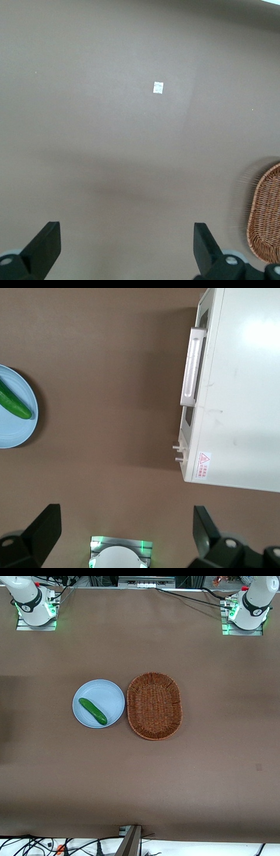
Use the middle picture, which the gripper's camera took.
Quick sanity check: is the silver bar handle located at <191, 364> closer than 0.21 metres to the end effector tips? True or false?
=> false
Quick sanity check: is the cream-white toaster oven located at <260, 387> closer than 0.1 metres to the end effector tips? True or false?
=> false
